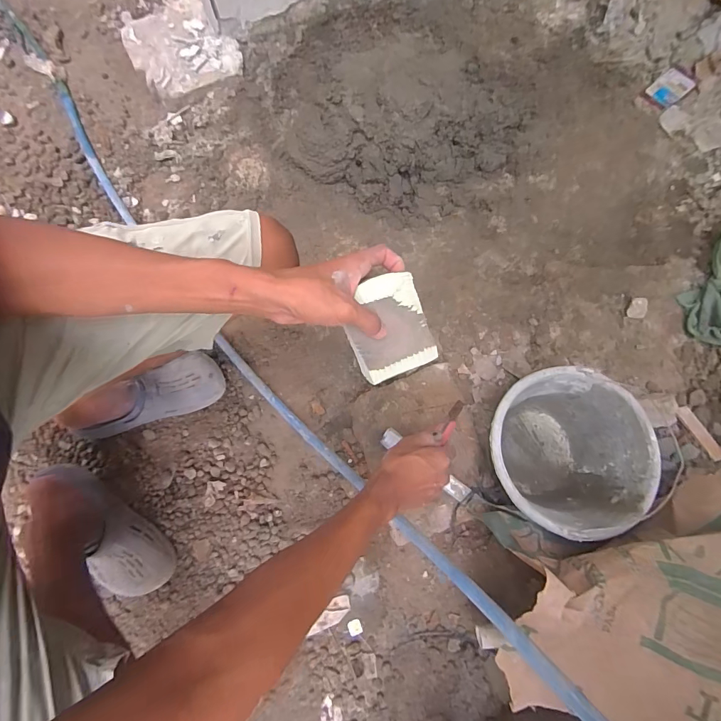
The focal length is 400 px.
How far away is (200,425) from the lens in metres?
0.796

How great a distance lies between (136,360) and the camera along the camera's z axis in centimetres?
48.0

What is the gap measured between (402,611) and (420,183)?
0.862 m

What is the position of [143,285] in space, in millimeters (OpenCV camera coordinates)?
(-192, -66, 358)

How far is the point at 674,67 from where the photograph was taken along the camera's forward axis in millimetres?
1010

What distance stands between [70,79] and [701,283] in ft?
4.899

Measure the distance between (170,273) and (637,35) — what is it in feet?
4.391

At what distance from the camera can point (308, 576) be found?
0.370 m

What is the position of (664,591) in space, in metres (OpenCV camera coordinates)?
(0.375, 0.286, 0.499)

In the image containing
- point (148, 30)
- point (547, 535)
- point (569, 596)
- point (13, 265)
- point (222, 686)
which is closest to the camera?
point (222, 686)

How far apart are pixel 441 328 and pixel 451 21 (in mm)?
789

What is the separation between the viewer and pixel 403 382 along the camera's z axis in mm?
728

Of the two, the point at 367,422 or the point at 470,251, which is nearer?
the point at 367,422

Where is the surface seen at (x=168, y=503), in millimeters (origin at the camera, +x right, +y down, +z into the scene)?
(-366, 271, 770)

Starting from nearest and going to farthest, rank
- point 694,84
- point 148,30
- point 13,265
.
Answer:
point 13,265 → point 148,30 → point 694,84

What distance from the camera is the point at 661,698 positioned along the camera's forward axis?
487 millimetres

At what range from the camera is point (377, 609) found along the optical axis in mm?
746

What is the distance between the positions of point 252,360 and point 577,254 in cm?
74.7

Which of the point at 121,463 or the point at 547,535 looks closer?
the point at 547,535

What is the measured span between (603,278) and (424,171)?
44.5 centimetres

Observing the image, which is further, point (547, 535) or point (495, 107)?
point (495, 107)

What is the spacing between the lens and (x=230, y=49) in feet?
2.862

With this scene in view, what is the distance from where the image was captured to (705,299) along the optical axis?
0.831 meters
